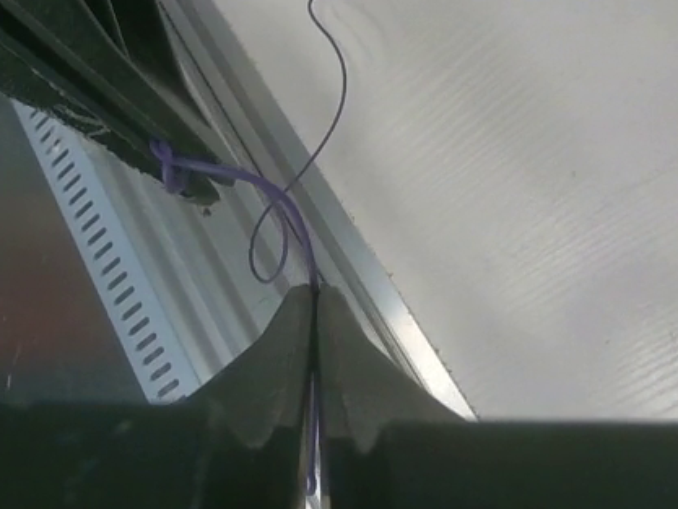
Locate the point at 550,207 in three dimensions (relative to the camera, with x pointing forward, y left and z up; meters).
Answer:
(0.304, -0.100, 0.023)

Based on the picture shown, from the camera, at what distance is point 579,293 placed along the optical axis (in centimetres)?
29.7

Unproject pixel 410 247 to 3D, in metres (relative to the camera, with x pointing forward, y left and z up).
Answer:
(0.328, -0.036, 0.004)

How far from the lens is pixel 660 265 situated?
0.285m

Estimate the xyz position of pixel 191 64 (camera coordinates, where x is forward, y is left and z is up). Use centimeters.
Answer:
(39.1, 9.3, 11.9)

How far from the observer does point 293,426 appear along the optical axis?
0.069 meters

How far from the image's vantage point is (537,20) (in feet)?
1.022

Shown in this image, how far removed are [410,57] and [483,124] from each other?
0.055 m

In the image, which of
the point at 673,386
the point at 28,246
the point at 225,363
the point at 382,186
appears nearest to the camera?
the point at 673,386

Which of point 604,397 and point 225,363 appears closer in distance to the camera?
point 604,397

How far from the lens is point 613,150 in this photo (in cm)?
29.5

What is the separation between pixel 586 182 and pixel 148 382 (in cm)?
26.8

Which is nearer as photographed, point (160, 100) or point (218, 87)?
point (160, 100)

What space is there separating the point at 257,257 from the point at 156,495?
0.331 meters

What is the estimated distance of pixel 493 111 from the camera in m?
0.317

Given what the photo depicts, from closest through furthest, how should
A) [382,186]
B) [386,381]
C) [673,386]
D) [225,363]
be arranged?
1. [386,381]
2. [673,386]
3. [382,186]
4. [225,363]

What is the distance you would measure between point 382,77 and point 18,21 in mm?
239

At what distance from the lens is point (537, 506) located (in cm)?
3.1

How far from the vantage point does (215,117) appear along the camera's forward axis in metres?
0.379

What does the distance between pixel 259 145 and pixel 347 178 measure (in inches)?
2.34

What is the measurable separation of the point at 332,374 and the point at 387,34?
285mm

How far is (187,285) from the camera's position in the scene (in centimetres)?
37.5
